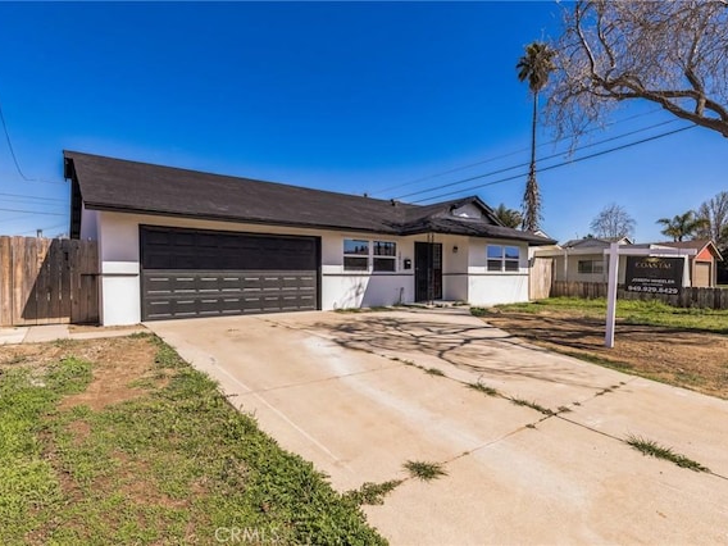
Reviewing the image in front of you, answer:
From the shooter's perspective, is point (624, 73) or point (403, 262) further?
point (403, 262)

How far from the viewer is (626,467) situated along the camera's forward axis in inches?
110

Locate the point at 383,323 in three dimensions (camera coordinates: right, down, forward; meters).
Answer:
(0.47, 1.25, 9.05)

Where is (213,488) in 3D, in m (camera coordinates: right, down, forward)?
(-0.95, 1.36, 2.28)

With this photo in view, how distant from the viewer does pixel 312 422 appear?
11.1 ft

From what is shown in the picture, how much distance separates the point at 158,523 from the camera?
1936 millimetres

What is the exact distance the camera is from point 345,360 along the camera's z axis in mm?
5497

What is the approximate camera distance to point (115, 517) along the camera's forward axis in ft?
6.42

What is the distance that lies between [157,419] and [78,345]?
408cm

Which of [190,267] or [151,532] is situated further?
[190,267]

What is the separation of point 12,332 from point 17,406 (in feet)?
17.0

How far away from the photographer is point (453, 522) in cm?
212

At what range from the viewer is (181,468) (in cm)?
249

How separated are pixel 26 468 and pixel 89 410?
1.05 metres

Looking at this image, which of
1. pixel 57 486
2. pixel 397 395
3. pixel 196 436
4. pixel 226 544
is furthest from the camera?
pixel 397 395

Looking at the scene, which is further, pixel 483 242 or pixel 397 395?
pixel 483 242

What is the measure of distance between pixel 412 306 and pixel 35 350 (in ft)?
32.2

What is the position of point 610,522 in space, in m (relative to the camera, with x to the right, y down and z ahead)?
(1.42, 1.44, 2.17)

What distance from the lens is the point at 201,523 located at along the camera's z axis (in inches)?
77.3

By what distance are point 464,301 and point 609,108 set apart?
7.23 m

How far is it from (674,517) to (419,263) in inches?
473

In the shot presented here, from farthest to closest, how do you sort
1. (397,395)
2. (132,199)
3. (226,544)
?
(132,199), (397,395), (226,544)

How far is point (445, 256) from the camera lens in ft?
48.5
